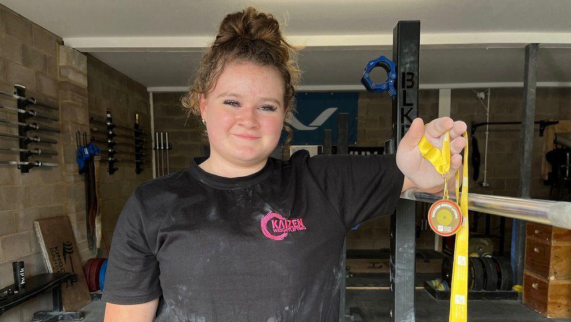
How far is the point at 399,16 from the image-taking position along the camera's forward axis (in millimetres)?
2914

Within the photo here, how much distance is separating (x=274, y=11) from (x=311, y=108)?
281 cm

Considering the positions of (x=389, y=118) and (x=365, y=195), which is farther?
(x=389, y=118)

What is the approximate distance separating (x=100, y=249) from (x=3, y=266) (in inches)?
52.1

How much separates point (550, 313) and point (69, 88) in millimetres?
5319

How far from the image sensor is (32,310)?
279 cm

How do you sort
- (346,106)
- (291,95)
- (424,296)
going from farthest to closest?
(346,106)
(424,296)
(291,95)

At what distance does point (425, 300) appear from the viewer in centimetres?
353

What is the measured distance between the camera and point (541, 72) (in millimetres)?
4699

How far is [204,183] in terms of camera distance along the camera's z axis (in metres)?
0.86

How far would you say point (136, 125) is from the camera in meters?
4.88

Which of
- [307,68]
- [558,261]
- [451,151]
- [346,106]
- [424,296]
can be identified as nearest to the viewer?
[451,151]

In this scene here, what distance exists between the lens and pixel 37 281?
2.62 m

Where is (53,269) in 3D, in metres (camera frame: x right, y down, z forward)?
(-2.15, 1.00, 2.89)

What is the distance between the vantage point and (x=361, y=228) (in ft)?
18.7

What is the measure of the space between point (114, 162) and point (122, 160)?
1.02ft

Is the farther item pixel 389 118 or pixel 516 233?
pixel 389 118

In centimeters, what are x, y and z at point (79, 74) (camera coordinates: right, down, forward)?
(-224, -94, 339)

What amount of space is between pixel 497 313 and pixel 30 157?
4725mm

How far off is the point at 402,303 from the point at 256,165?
28.1 inches

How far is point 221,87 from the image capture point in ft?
2.76

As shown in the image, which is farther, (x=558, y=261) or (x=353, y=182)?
(x=558, y=261)

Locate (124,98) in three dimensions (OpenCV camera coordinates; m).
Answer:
(-2.41, -0.94, 4.68)
